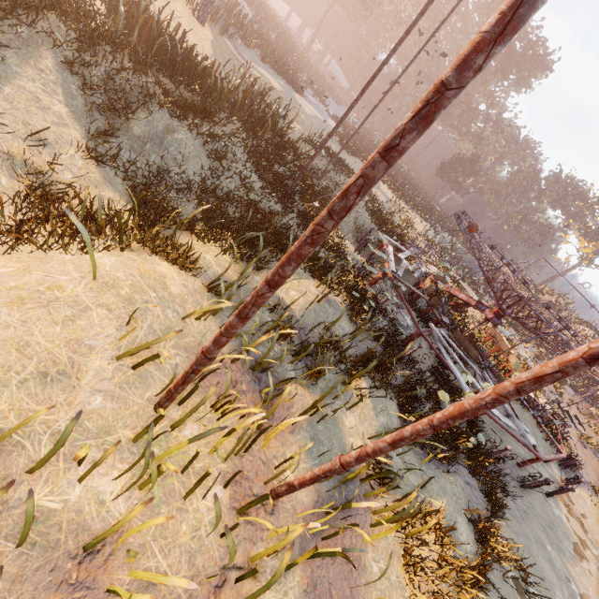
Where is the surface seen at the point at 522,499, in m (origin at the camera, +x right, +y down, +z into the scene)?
(7.19, 6.43, 9.64)

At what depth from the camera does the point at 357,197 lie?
2.09m

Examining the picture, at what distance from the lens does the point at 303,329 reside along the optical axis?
26.4 ft

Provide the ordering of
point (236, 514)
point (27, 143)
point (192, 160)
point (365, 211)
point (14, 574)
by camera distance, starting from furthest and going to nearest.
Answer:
point (365, 211)
point (192, 160)
point (27, 143)
point (236, 514)
point (14, 574)

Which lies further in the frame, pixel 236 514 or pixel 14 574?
pixel 236 514

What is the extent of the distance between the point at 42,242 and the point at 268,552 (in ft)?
18.3

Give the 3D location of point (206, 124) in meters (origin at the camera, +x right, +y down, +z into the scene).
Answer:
(-2.96, -5.57, 9.51)

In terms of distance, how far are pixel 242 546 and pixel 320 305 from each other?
6.29 metres

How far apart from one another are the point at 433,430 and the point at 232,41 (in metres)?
27.3

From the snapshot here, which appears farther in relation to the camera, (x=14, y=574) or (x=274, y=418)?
(x=274, y=418)

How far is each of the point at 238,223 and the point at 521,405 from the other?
1558 cm

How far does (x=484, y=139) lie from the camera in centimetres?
5741

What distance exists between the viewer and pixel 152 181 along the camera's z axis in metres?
7.46

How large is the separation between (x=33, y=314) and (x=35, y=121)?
4693 millimetres

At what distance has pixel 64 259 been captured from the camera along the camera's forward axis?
15.3 ft

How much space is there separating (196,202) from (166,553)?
8.10 meters

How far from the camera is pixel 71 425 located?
2600 mm

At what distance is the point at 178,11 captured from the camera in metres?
15.3

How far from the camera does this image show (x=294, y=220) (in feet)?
40.7

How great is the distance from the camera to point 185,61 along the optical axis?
1146cm

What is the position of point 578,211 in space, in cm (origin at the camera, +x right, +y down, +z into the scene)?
(5037, -1595, 5400)

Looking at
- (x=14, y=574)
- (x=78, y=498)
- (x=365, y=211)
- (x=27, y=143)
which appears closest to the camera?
(x=14, y=574)
